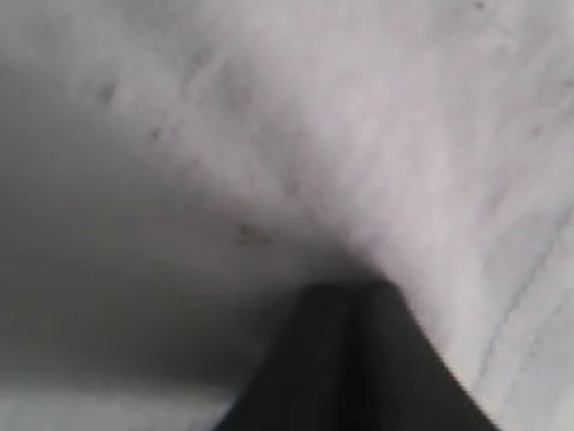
1. How far does the surface at (351, 105) sit from the surface at (471, 4)? Give it in millimetres. Format: JSON
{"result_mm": 22}
2. The surface at (2, 32) to the surface at (156, 262), how far? Give it in millimetres. Format: JSON
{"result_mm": 33}
3. What depth would a depth sensor at the camera report for the surface at (316, 267)? Give it in millimetres. Format: JSON
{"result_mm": 118}
4. How far is the surface at (351, 105) from where the picture was taken? Give it in millimetres. Format: JSON
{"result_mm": 111}
5. How far is it from the surface at (304, 430) over to the surface at (316, 267)? Give it in millimetres. Format: JSON
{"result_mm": 37}
6. distance camera the surface at (304, 430)
Give it in millimetres. Format: JSON
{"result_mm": 83}
